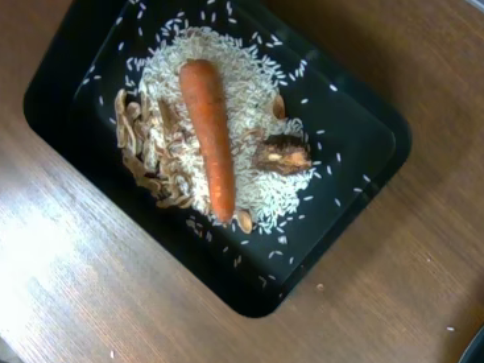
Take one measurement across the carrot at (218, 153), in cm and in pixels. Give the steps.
True size ≈ 11.8 cm
Edges: (195, 59), (233, 212)
Apparent size = sqrt((233 - 195)^2 + (212 - 59)^2) = 158 px
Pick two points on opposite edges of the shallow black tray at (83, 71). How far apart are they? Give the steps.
True size ≈ 19.6 cm
Edges: (125, 210), (288, 26)
Apparent size = sqrt((288 - 125)^2 + (210 - 26)^2) = 246 px
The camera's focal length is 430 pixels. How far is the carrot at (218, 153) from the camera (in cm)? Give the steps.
Distance from the camera = focal length * true size / apparent size = 430 * 11.8 / 158 = 32.1 cm
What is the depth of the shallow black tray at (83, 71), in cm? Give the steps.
Distance from the camera = focal length * true size / apparent size = 430 * 19.6 / 246 = 34.3 cm
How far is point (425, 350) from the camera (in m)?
0.34
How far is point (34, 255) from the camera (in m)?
0.42
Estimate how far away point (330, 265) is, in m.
0.35
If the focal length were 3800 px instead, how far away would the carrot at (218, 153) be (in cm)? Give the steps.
Distance from the camera = focal length * true size / apparent size = 3800 * 11.8 / 158 = 283.8 cm
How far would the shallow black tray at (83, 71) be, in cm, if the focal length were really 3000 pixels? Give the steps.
Distance from the camera = focal length * true size / apparent size = 3000 * 19.6 / 246 = 239.0 cm
